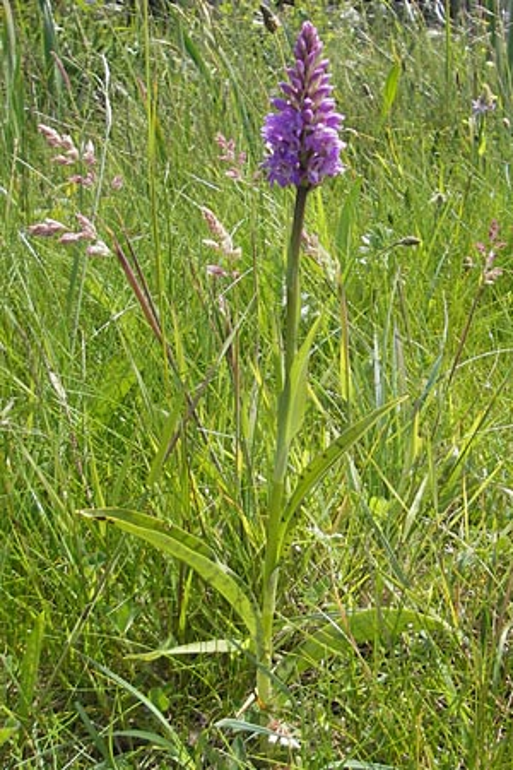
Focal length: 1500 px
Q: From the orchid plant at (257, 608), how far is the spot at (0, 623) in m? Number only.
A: 0.165
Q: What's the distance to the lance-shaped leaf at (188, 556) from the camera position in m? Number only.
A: 0.778
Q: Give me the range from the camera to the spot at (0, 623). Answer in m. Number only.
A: 0.877
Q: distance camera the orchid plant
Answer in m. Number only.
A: 0.810
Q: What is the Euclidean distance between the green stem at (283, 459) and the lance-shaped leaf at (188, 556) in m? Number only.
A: 0.075
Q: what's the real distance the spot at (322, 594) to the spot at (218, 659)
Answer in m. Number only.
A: 0.073
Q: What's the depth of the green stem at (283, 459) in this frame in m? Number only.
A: 0.806
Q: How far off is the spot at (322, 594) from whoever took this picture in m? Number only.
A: 0.887
